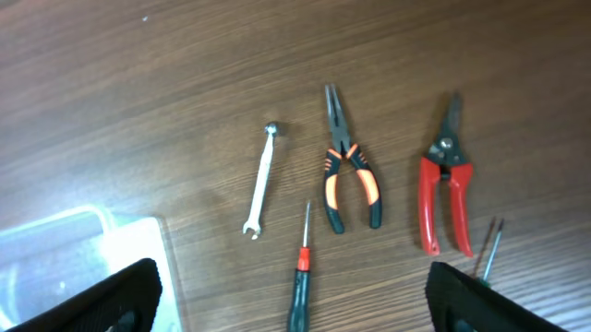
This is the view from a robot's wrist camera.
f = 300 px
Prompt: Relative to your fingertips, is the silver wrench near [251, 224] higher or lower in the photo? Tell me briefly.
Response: The silver wrench near [251, 224] is higher in the photo.

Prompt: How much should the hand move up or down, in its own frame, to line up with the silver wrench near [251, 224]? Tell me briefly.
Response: You'd move 12.5 centimeters down.

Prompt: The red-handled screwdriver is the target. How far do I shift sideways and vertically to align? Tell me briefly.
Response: Approximately 0.5 centimeters right and 19.6 centimeters down.

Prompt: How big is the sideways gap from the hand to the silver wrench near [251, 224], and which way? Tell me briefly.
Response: Close to 4.7 centimeters left.

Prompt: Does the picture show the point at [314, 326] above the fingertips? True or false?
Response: False.

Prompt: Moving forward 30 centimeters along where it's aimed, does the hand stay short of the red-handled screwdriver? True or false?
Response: False

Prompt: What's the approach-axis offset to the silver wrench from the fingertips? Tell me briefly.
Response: Approx. 20.1 centimeters.

